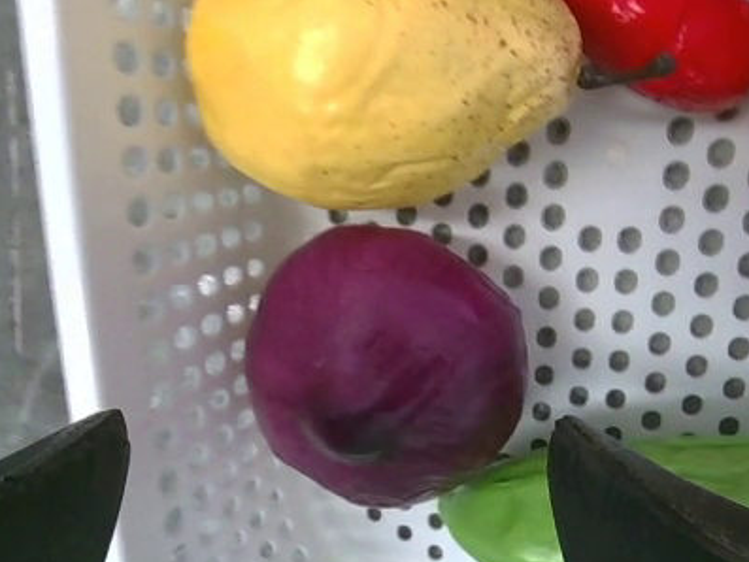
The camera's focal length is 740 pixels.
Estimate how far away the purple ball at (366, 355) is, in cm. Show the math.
Actual span ≈ 7.4 cm
Edges: (264, 291), (505, 443)
Span in the image = sqrt((505 - 264)^2 + (443 - 291)^2) = 285 px
Distance from the camera = focal length * actual span / span in the image = 740 * 7.4 / 285 = 19.2 cm
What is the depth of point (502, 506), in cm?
20.4
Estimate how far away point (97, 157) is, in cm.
16.1
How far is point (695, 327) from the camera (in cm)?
21.2
